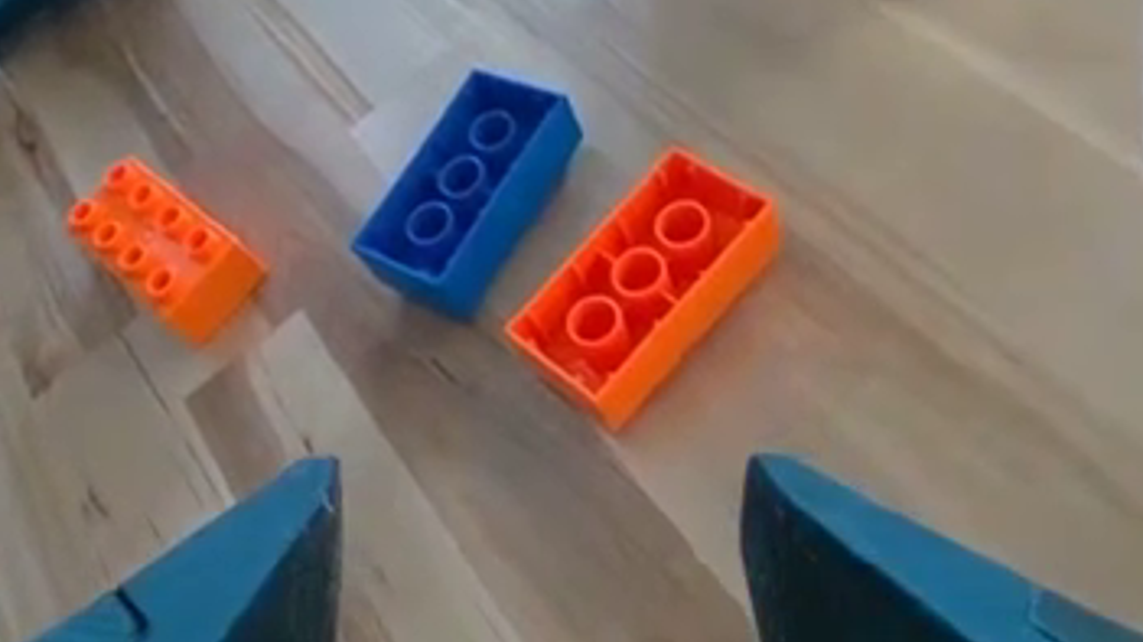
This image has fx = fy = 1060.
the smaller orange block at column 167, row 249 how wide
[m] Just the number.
0.032
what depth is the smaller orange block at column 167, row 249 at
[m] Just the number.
0.318
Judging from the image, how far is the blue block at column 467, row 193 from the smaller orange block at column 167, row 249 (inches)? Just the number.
3.8
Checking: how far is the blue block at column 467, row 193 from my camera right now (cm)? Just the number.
28.5
